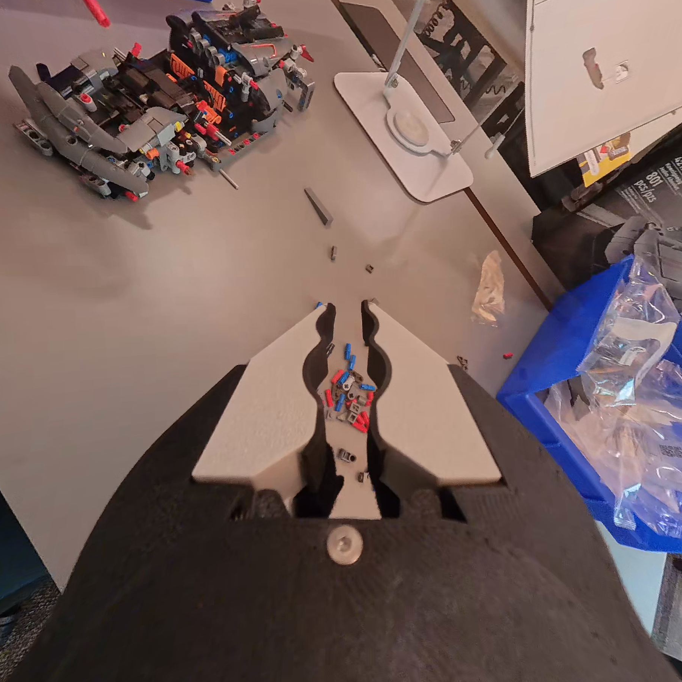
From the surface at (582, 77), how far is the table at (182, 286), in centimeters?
They're about 43.0 centimeters apart.
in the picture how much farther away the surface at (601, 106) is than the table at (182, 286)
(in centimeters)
4.8 centimeters more distance.
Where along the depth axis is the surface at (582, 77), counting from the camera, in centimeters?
Estimated at 28.9 centimeters.
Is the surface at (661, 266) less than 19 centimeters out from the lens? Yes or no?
no
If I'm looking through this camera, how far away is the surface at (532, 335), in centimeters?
42.8 centimeters from the camera.
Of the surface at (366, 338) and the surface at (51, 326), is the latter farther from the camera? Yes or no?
yes
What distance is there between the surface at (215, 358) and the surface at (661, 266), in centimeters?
It's about 57.4 centimeters.
